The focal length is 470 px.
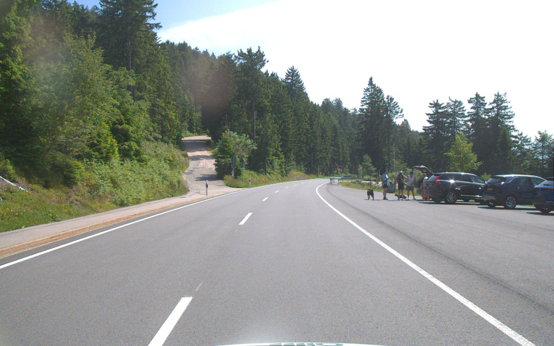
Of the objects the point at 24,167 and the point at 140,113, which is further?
the point at 140,113

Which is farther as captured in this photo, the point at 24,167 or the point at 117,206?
the point at 117,206

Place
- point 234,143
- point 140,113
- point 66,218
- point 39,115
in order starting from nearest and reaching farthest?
point 66,218 → point 39,115 → point 140,113 → point 234,143

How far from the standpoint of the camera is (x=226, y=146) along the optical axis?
58850mm

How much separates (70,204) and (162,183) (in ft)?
48.4

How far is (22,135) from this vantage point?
1917 cm

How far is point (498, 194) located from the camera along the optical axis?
2218 cm

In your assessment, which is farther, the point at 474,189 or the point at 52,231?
the point at 474,189

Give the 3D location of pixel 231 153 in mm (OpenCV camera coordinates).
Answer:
(-6336, -1992, 59123)

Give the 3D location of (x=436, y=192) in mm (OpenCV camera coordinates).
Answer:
(8396, 1140, 25282)

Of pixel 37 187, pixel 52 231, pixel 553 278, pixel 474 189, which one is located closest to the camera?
pixel 553 278

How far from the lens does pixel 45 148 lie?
20.0 m

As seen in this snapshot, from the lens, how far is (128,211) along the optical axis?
61.2ft

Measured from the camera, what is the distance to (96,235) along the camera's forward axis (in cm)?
1158

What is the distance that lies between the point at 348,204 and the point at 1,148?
15.0m

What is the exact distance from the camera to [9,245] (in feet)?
30.0

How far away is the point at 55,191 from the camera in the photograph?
18.2 m

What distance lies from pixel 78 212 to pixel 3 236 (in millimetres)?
6101

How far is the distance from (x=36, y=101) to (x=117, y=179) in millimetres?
5409

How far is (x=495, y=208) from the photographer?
21960mm

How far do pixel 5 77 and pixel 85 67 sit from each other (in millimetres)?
3014

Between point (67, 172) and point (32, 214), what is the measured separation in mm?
6061

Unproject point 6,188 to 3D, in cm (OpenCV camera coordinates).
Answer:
(-903, 58, 1529)
